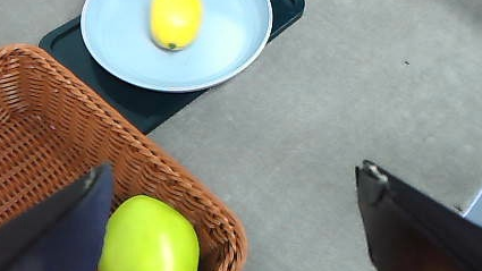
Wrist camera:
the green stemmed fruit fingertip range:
0.25 metres
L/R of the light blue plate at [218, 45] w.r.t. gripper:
left
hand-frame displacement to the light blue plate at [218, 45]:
left 0.02 metres; down 0.09 metres; forward 0.43 metres
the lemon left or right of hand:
left
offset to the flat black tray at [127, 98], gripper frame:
left 0.11 metres; down 0.13 metres; forward 0.37 metres
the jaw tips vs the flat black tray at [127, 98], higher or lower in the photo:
lower
